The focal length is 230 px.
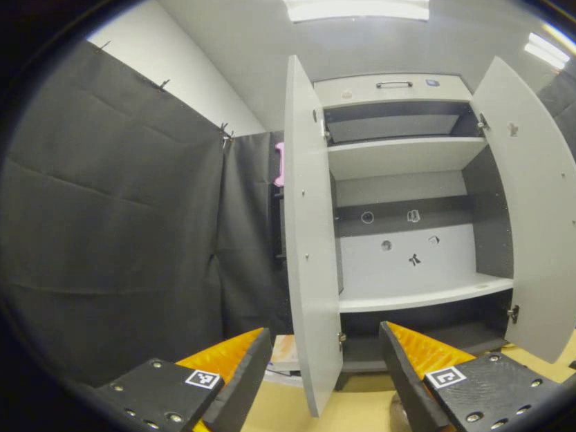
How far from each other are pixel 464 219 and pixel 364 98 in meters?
0.544

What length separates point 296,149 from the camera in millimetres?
283

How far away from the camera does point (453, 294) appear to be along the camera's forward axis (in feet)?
1.264

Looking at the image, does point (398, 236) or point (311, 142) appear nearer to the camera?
point (311, 142)

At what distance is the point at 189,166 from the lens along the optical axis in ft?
3.722

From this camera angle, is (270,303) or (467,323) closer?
(467,323)

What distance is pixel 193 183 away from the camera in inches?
43.88

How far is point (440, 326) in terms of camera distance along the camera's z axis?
48.0 centimetres

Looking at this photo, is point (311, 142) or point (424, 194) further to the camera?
point (424, 194)

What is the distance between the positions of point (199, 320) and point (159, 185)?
76.7 cm

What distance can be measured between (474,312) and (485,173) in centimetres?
51.0

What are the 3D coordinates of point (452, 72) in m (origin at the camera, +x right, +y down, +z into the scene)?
(0.544, -0.586, 0.444)

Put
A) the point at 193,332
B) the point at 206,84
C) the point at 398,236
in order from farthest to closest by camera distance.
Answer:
1. the point at 206,84
2. the point at 193,332
3. the point at 398,236

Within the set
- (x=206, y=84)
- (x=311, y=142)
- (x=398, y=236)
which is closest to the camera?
(x=311, y=142)

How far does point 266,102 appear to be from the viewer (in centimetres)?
239.6

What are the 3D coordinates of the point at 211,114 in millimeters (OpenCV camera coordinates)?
(-805, -1154, 1936)

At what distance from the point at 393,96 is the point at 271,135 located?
2.492ft

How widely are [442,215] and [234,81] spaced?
2.502 meters

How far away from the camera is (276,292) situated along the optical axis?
0.906m

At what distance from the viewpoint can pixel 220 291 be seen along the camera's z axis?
3.152ft

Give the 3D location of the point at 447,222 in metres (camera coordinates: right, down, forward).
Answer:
(0.511, 0.025, 0.578)

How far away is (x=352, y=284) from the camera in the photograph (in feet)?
2.087

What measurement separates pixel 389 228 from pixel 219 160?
3.153ft
